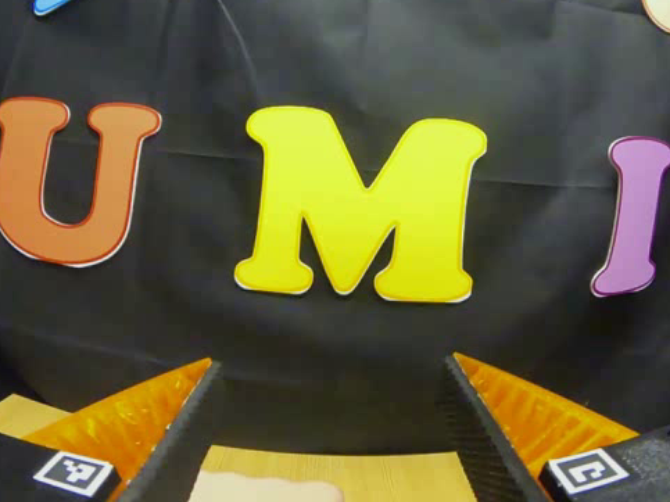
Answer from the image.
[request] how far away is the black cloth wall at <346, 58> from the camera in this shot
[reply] 52.7 centimeters
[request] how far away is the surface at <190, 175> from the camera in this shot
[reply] 54.6 centimeters
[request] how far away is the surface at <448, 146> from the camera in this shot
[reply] 54.6 centimeters
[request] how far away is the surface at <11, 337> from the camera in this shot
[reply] 57.6 centimeters
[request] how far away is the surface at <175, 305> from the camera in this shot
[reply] 57.3 centimeters
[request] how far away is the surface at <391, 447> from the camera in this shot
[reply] 63.1 centimeters
